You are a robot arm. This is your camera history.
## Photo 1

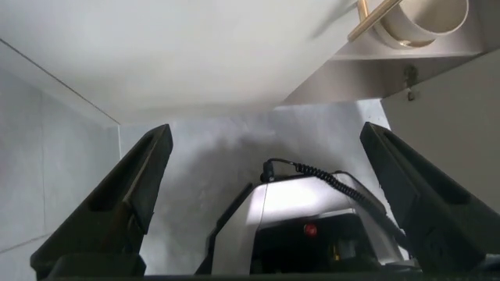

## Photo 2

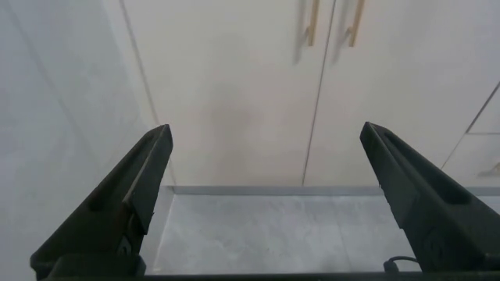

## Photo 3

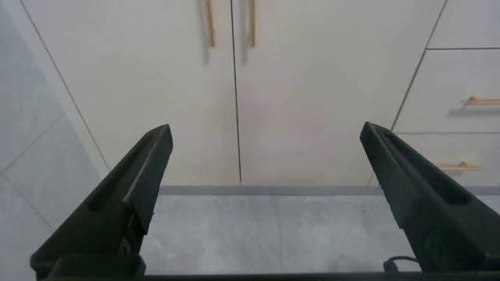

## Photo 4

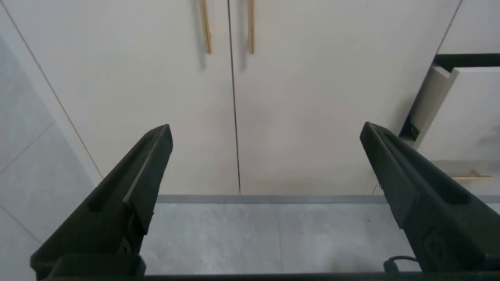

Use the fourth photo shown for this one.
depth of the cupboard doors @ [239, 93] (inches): 22
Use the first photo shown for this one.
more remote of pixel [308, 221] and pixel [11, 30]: pixel [308, 221]
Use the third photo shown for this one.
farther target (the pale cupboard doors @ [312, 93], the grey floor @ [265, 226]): grey floor
